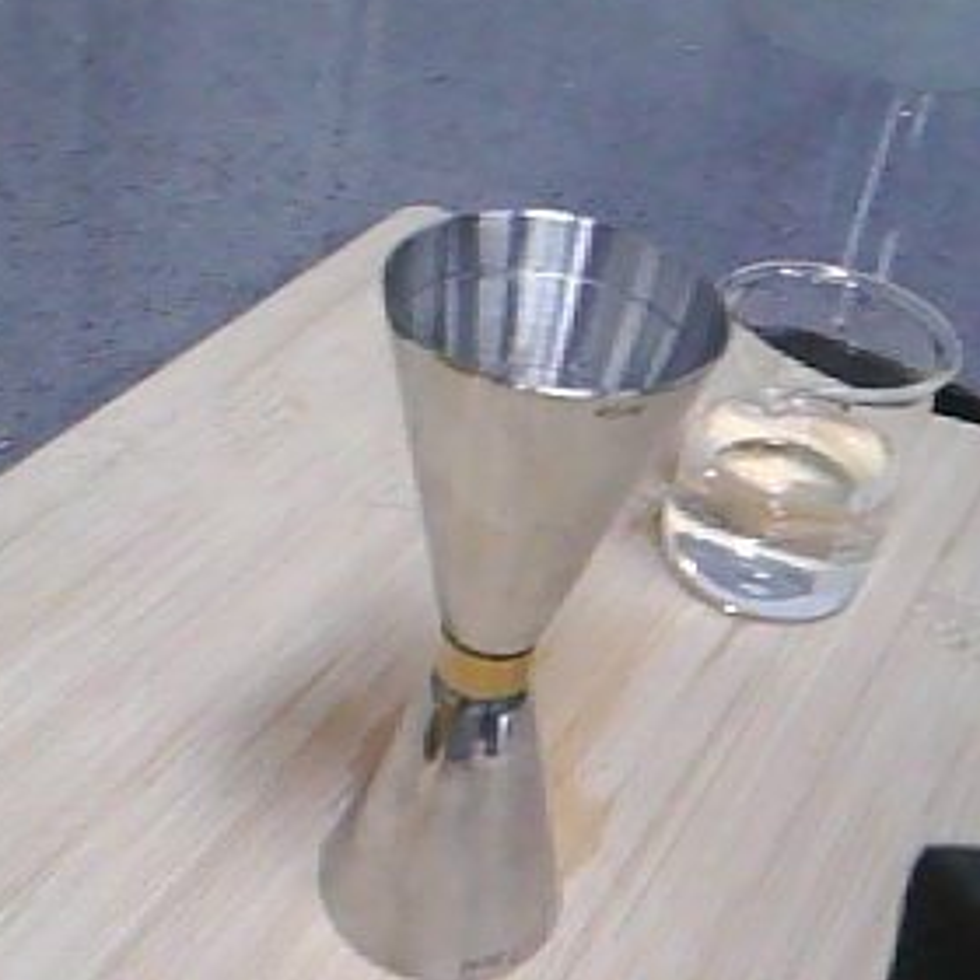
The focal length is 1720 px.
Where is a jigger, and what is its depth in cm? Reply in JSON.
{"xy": [558, 344], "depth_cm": 24.8}
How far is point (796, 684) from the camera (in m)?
0.345
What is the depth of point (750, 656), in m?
0.350
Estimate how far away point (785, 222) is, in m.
0.554
